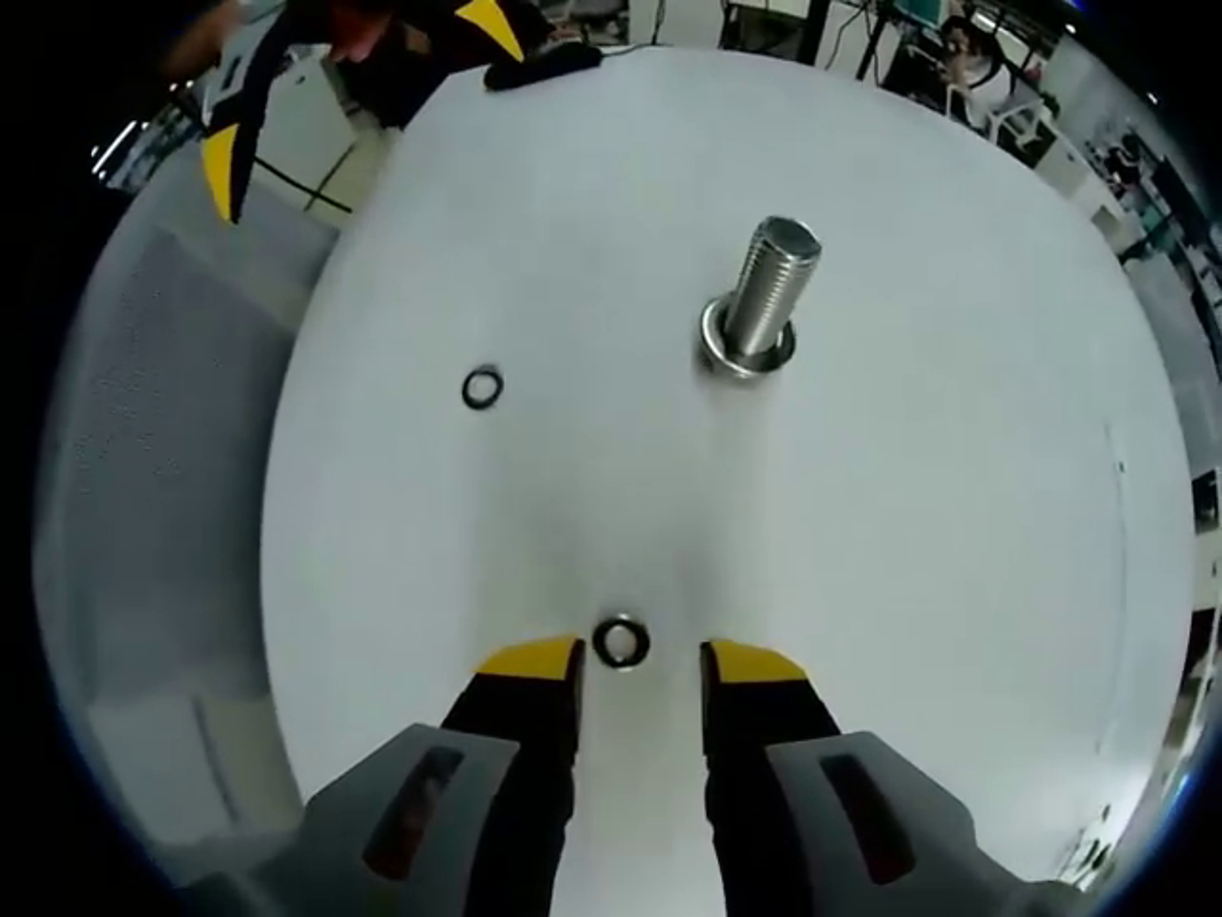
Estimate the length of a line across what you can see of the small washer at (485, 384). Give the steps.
Actual size ≈ 1.9 cm
Endpoints: (465, 405), (499, 371)
Apparent size = √((499 − 465)² + (405 − 371)²) = 48 px
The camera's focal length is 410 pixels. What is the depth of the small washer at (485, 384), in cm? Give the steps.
Depth = focal length × actual size ÷ apparent size = 410 × 1.9 ÷ 48 = 16.2 cm
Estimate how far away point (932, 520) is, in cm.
13.4
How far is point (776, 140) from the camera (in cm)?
19.5
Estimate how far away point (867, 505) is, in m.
0.137
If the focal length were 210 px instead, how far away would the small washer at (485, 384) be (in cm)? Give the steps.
Depth = focal length × actual size ÷ apparent size = 210 × 1.9 ÷ 48 = 8.3 cm
